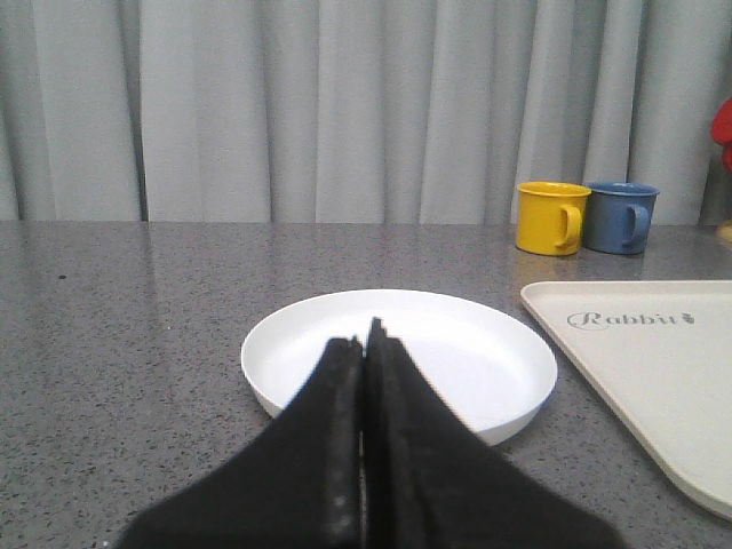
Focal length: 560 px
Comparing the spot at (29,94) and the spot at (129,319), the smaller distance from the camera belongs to the spot at (129,319).
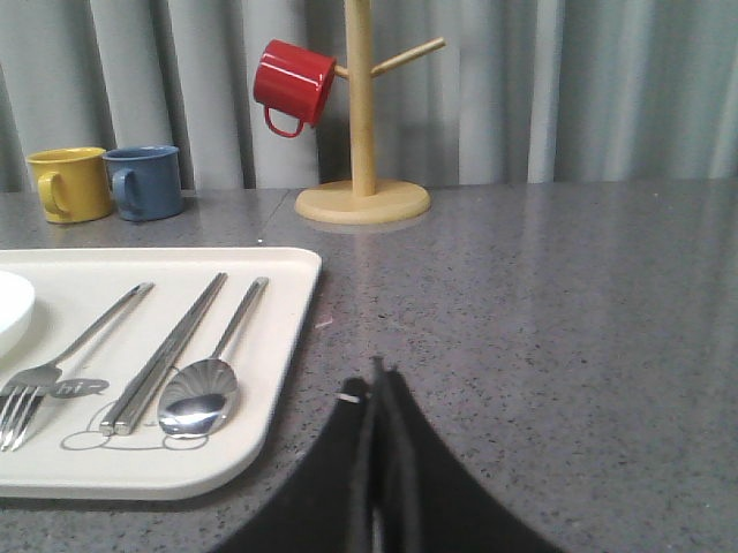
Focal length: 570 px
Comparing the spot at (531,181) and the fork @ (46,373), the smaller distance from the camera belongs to the fork @ (46,373).
